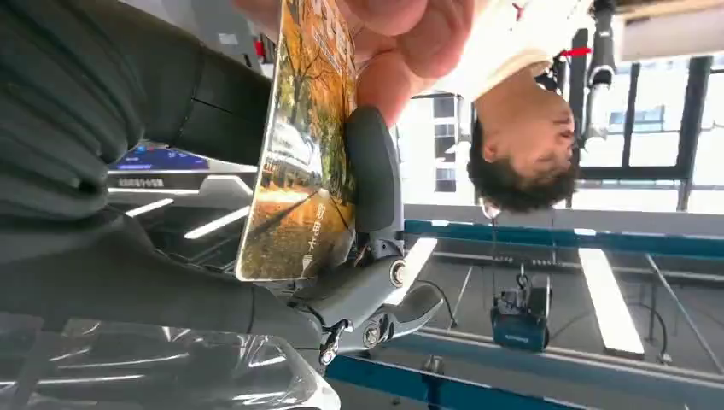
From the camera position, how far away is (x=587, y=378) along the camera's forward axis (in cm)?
195.3

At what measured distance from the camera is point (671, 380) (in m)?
1.790

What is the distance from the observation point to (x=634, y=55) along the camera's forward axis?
217.6 cm

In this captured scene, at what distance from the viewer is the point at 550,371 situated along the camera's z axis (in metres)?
2.029

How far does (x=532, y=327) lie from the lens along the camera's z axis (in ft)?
6.206

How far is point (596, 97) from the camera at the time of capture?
1534 millimetres

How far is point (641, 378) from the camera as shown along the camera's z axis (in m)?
1.844

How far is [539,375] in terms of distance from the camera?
6.772ft

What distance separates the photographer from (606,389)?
192.8 centimetres
